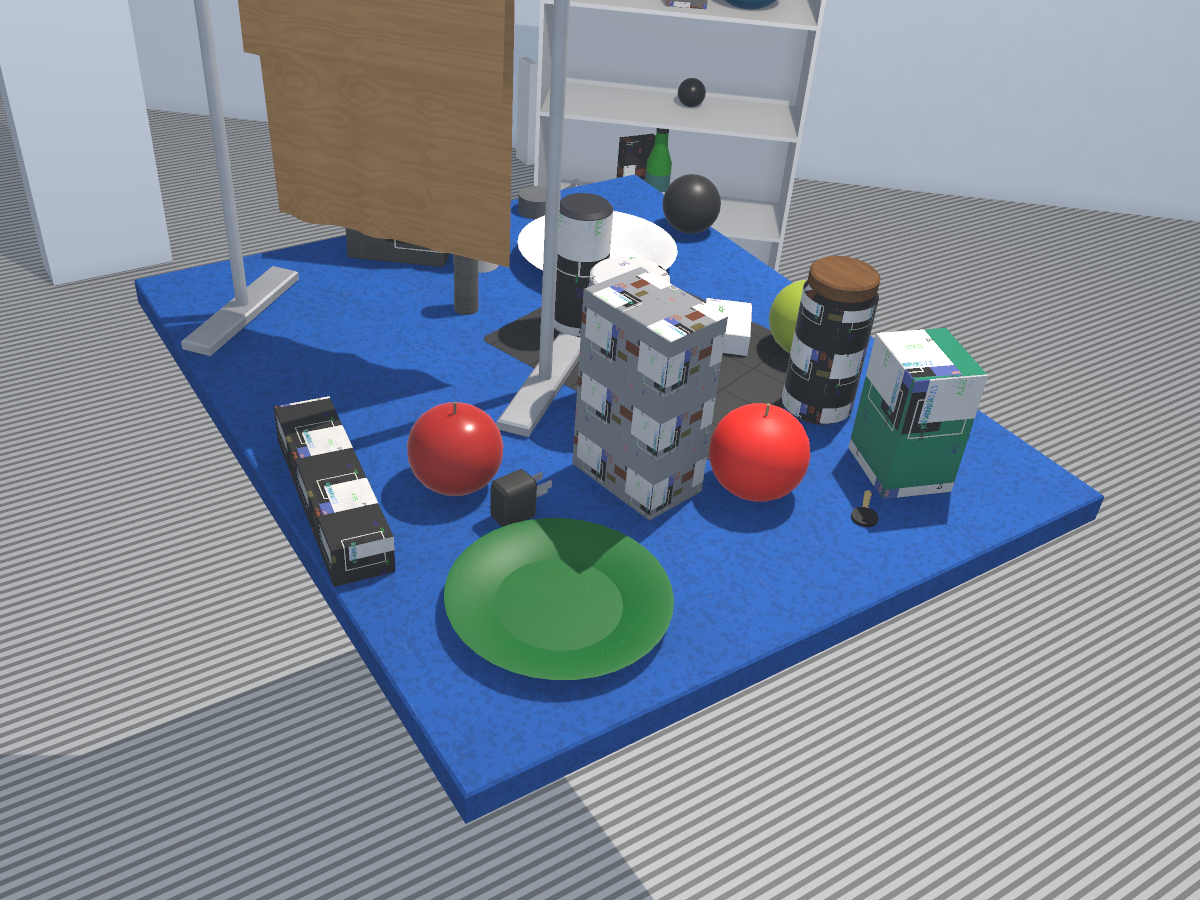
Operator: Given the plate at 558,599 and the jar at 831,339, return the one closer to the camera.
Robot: the plate
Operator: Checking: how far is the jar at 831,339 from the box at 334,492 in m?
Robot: 0.4 m
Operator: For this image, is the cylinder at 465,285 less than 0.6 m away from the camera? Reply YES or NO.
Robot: NO
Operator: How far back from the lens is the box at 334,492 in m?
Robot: 0.9 m
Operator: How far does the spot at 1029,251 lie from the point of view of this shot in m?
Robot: 3.5 m
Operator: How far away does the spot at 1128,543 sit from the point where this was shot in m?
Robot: 2.4 m
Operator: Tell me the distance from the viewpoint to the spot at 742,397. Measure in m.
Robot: 1.1 m
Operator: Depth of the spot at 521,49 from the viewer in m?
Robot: 3.6 m
